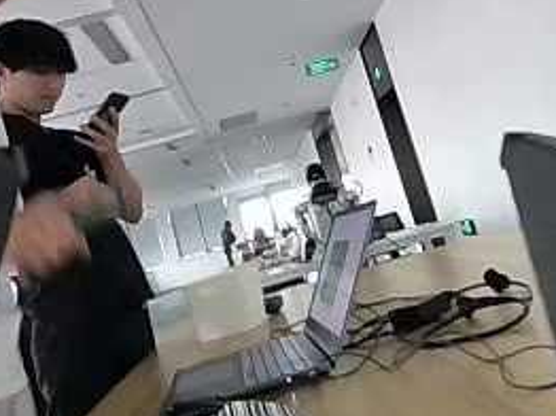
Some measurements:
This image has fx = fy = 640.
Operator: Relative to the camera, is pixel x=423, y=361 farther off than pixel x=209, y=323?
A: No B: Yes
Robot: A
Operator: Pixel x=436, y=404 and pixel x=340, y=374: which is further from the camera?
A: pixel x=340, y=374 B: pixel x=436, y=404
Robot: A
Operator: Pixel x=423, y=361 is how far from pixel x=209, y=323?
A: 429 mm B: 629 mm C: 924 mm
Robot: B
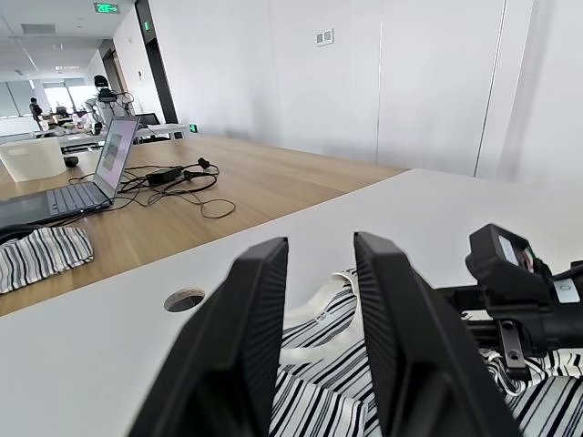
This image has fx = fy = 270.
Operator: Relative to the camera, is the laptop at x=113, y=159 farther off than pixel x=291, y=405?
A: Yes B: No
Robot: A
Operator: The wooden desk at x=272, y=183 and pixel x=83, y=297: which is further from the camera?
A: pixel x=83, y=297 B: the wooden desk at x=272, y=183
Robot: B
Operator: The wooden desk at x=272, y=183 is how far from the laptop at x=113, y=159?
A: 450 mm B: 257 mm C: 84 mm D: 146 mm
Robot: A
